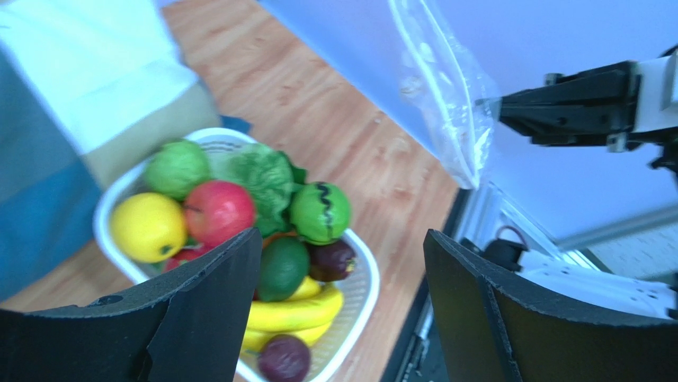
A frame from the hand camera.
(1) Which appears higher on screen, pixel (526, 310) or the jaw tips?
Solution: The jaw tips are higher in the shot.
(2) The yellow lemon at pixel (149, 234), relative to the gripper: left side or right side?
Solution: I'm going with left.
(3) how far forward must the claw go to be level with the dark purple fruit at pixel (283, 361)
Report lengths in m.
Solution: Roughly 0.021 m.
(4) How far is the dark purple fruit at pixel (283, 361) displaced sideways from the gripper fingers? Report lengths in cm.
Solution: It comes to 6.7 cm left.
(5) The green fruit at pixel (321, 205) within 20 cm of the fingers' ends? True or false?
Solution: false
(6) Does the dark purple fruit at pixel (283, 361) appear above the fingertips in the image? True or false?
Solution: False.
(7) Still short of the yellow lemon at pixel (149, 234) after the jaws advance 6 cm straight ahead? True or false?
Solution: true
